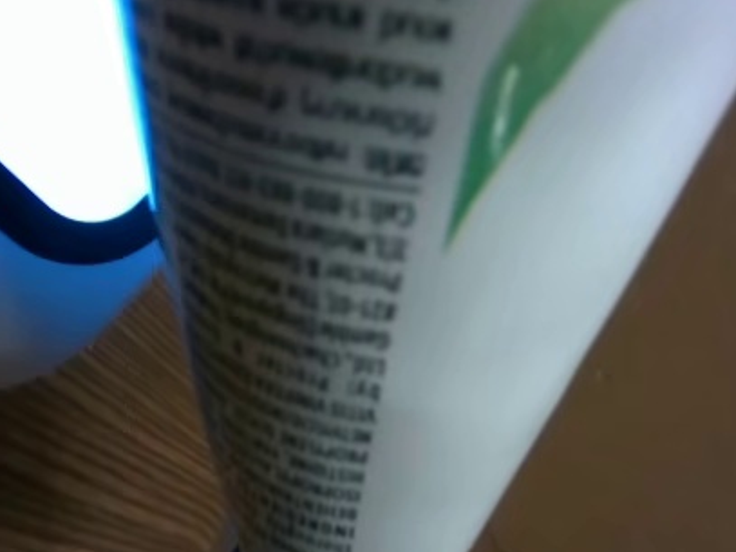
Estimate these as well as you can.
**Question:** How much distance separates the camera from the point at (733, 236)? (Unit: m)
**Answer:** 0.224 metres.

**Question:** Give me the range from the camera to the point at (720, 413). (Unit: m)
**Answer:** 0.325 metres.

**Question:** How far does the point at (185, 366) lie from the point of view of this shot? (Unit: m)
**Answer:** 0.193 metres.

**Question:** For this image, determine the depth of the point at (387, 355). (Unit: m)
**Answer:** 0.057 metres.

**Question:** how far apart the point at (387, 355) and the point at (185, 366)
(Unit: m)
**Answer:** 0.152 metres.

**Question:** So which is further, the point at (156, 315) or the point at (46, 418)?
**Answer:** The point at (156, 315).

